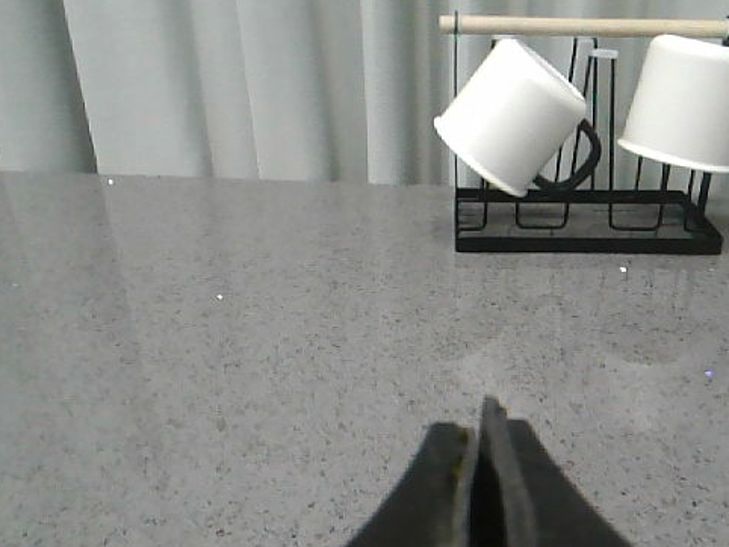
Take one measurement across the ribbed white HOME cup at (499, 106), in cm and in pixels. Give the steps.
Actual size ~ 8.4 cm
Endpoints: (469, 82), (555, 151)
Apparent size = sqrt((555 - 469)**2 + (151 - 82)**2) = 110 px
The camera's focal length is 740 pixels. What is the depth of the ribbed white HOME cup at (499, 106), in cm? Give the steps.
Distance from the camera = focal length * actual size / apparent size = 740 * 8.4 / 110 = 56.5 cm
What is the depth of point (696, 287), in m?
0.573
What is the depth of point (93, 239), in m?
0.645
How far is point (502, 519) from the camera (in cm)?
8.9
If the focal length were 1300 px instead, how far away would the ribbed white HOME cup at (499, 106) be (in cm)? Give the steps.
Distance from the camera = focal length * actual size / apparent size = 1300 * 8.4 / 110 = 99.3 cm
